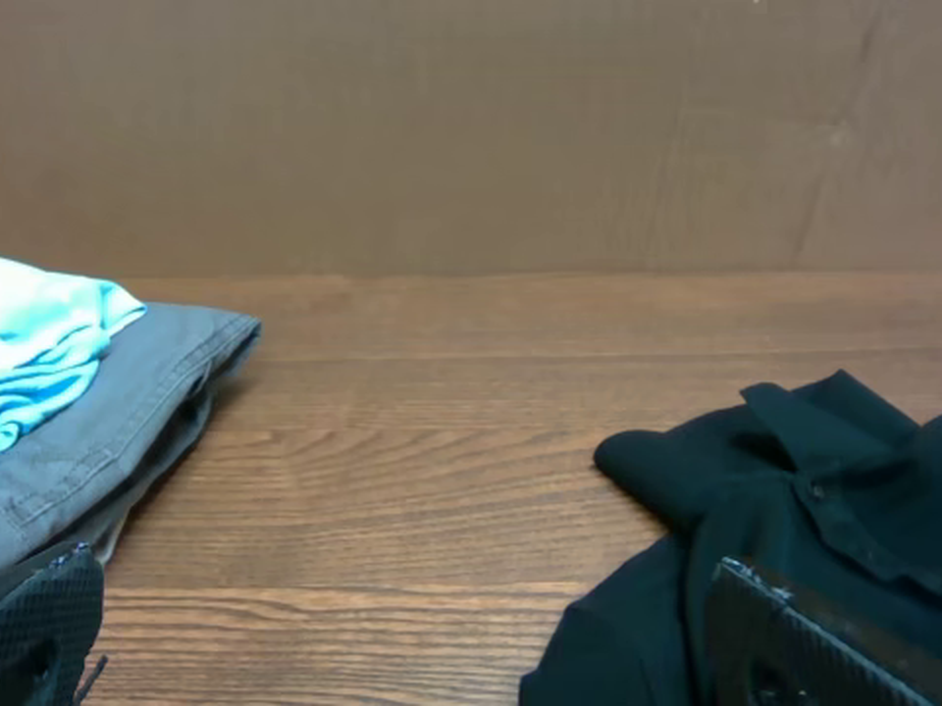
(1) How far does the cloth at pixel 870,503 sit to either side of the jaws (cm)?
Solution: 23.3 centimetres to the right
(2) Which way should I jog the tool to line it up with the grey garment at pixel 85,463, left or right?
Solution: left
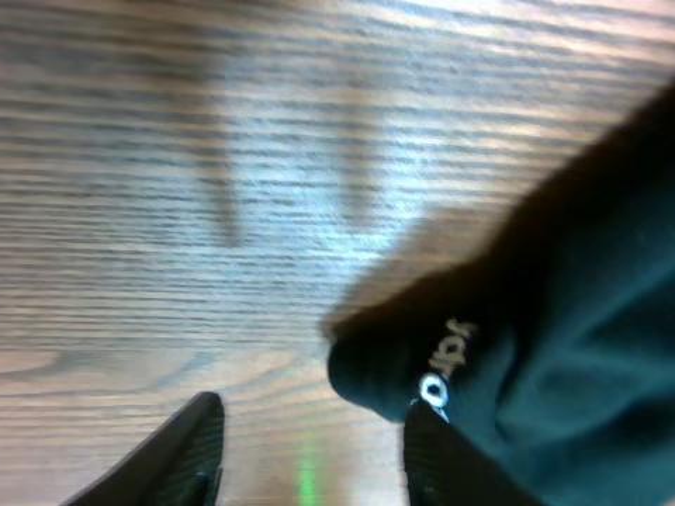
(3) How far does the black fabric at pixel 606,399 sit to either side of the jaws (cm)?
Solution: 8.3 centimetres to the right
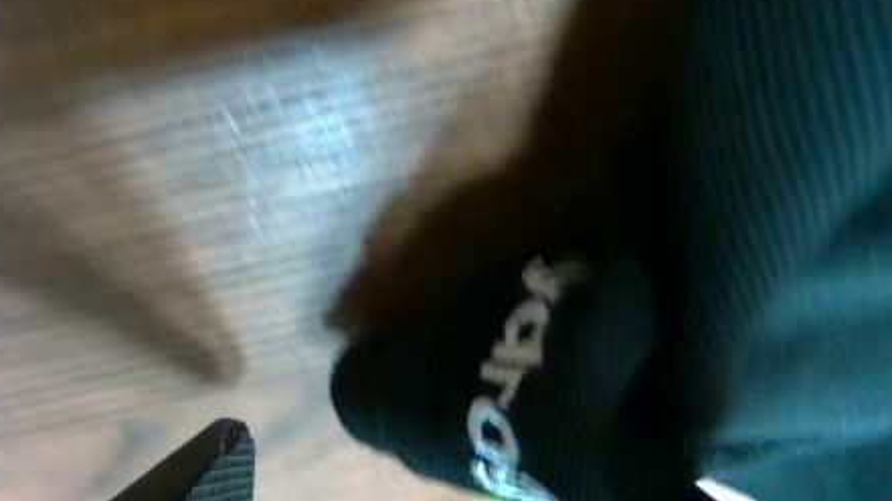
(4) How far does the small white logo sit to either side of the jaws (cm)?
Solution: 1.1 centimetres to the right
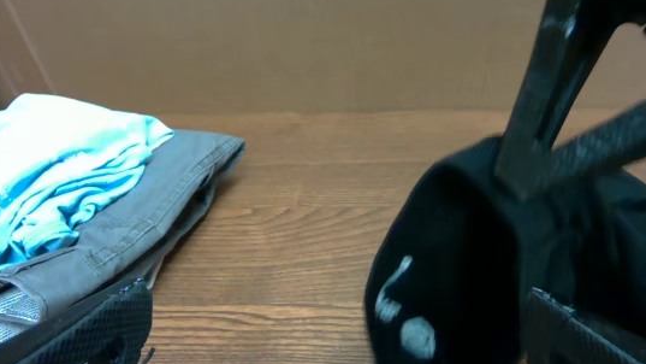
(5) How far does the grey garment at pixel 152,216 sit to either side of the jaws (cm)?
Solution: 14.5 centimetres to the left
